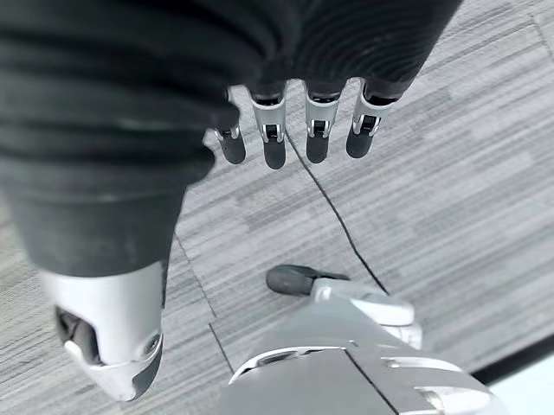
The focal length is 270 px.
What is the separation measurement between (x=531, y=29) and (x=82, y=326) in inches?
33.71

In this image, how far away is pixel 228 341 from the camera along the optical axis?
1.886 feet

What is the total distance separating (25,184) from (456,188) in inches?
25.97

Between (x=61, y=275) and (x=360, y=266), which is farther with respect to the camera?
(x=360, y=266)

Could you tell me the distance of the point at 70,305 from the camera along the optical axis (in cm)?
7.0

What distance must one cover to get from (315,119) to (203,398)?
62.0 cm

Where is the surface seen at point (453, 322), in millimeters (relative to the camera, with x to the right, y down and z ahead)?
(380, 203, 555)

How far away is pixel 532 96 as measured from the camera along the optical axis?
540 millimetres

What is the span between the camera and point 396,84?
0.100 m

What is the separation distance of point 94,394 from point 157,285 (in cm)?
70.5

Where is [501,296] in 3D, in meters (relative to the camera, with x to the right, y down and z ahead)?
(0.477, 0.150, 0.552)

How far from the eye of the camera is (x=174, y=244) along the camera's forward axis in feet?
1.870

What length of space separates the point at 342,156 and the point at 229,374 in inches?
20.02

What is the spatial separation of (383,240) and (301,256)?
16.6 cm

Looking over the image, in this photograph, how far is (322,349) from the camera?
0.172 metres

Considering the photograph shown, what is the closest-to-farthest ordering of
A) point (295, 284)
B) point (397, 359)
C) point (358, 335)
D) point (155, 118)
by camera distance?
point (155, 118) → point (397, 359) → point (358, 335) → point (295, 284)

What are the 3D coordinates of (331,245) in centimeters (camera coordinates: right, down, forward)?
(13.8, 5.0, 55.6)

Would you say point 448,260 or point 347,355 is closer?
point 347,355

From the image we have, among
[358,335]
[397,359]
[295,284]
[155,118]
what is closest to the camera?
[155,118]

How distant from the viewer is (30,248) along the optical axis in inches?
2.42

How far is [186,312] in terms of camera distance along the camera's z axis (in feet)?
1.886

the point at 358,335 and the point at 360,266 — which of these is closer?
the point at 358,335

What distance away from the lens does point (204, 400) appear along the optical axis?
57.9 centimetres
